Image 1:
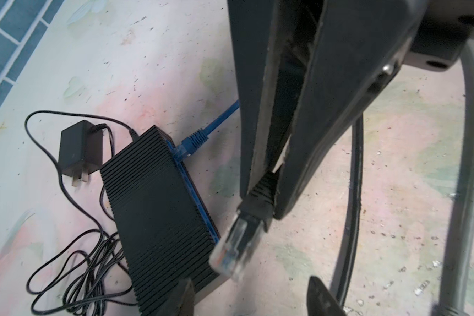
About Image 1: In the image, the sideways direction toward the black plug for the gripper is left.
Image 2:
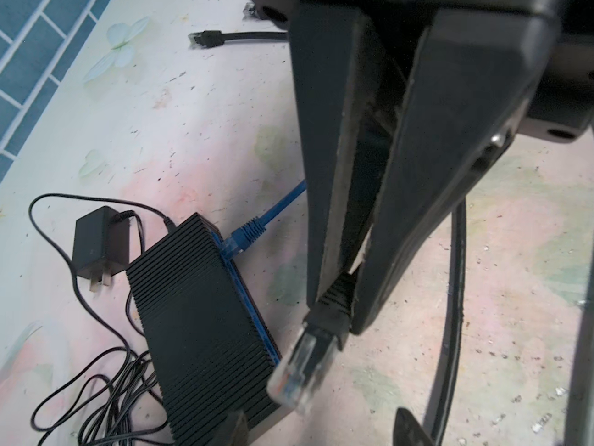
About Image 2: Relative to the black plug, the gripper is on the right.
